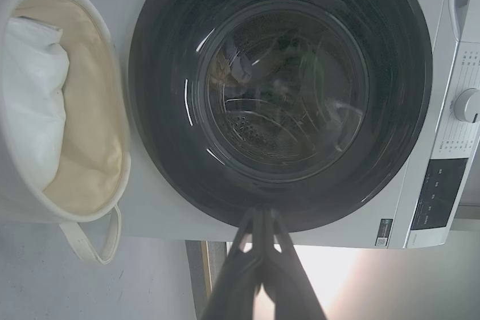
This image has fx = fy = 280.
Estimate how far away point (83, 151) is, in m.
0.497
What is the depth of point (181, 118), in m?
0.488
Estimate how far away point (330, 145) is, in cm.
51.2
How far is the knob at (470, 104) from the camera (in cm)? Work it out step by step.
Real size ≈ 5.4 cm
Opposite edges: (464, 121), (476, 89)
Apparent size = √((476 - 464)² + (121 - 89)²) = 34 px
Distance = focal length · real size / apparent size = 280 · 5.4 / 34 = 44.5 cm
